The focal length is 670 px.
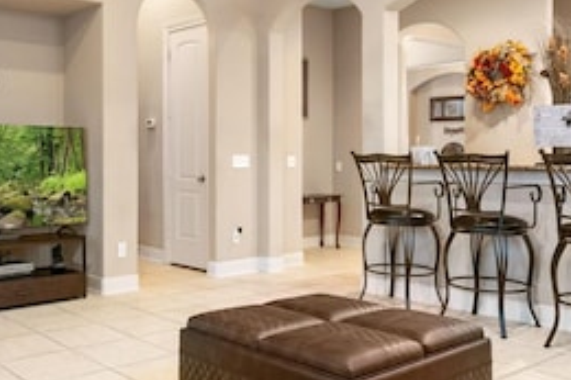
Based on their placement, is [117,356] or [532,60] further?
[532,60]

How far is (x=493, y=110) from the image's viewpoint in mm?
7338

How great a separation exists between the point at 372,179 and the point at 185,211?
83.8 inches

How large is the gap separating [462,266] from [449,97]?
16.4 ft

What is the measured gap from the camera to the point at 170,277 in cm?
613

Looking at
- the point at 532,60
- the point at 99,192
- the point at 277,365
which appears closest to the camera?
the point at 277,365

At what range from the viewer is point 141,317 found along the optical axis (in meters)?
4.65

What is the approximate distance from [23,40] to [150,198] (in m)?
2.33

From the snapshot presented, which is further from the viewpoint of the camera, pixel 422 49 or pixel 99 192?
pixel 422 49

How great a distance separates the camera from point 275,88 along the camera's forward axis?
6471 mm

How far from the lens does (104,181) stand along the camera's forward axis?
17.3 ft

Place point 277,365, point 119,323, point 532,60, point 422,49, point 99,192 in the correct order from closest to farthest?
1. point 277,365
2. point 119,323
3. point 99,192
4. point 532,60
5. point 422,49

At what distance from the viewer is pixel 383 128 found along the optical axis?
5.42m

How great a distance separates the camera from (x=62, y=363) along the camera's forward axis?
3580 mm

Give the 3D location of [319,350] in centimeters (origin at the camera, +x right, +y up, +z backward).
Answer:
(10, -53, -231)

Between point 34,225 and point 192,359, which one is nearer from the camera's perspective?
point 192,359

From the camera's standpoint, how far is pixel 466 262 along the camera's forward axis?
5167mm

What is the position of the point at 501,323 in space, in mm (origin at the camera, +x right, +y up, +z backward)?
(1283, -805, -4405)

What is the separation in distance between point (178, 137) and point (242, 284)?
174cm

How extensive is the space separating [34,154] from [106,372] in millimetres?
2125

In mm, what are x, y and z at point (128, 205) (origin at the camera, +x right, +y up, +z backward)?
(-1324, -127, -5487)

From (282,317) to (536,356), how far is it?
2005mm

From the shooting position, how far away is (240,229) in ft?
21.2
